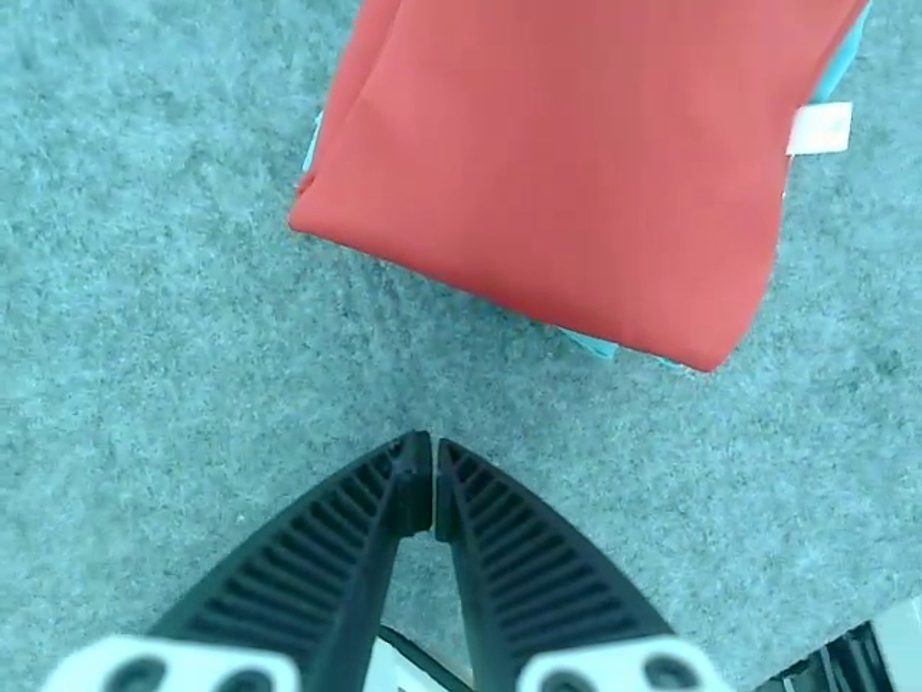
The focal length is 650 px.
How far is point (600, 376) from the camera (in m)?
0.271
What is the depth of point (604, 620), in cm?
8.6
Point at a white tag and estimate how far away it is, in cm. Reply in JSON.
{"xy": [820, 129], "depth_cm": 20.0}
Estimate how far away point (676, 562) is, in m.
0.272
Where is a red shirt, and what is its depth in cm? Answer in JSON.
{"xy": [578, 159], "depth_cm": 19.4}
